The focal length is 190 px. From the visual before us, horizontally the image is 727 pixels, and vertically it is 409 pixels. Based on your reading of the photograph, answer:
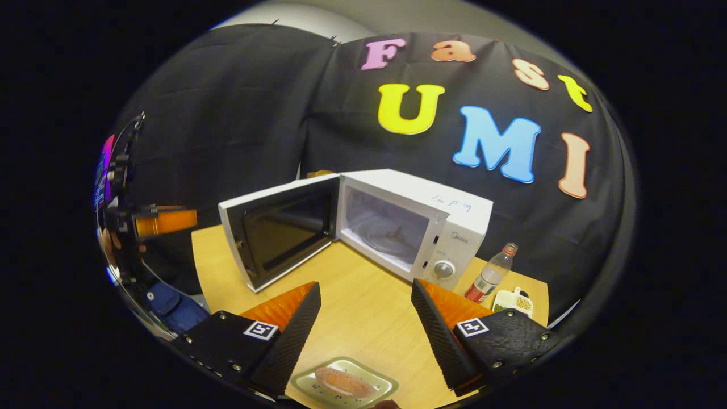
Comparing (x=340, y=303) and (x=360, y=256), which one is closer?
(x=340, y=303)

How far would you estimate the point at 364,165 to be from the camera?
3.007 ft

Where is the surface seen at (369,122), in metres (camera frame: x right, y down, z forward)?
(0.030, -0.500, 0.832)

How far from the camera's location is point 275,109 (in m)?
1.010

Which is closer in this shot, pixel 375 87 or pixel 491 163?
pixel 491 163

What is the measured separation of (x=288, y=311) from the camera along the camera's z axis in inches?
3.66

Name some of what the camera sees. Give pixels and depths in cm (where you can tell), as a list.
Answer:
- microwave (454,218): 30.4 cm
- bottle (491,275): 30.9 cm
- door (278,230): 36.9 cm
- turntable (392,233): 57.2 cm
- small dish (514,301)

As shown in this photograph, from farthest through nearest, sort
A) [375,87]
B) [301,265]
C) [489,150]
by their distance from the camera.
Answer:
[375,87], [489,150], [301,265]

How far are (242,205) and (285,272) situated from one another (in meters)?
0.231

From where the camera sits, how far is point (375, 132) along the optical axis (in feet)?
2.721

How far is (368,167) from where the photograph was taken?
90.9 centimetres

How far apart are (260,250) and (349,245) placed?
30.5cm

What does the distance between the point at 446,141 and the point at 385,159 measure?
0.310 meters

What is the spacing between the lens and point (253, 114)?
102.1 centimetres

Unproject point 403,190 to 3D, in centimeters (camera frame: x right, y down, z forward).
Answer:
(10.0, -5.3, 44.3)

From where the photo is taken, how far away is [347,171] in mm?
989

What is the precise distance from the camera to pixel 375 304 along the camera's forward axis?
1.178ft

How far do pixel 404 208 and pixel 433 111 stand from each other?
0.578 m
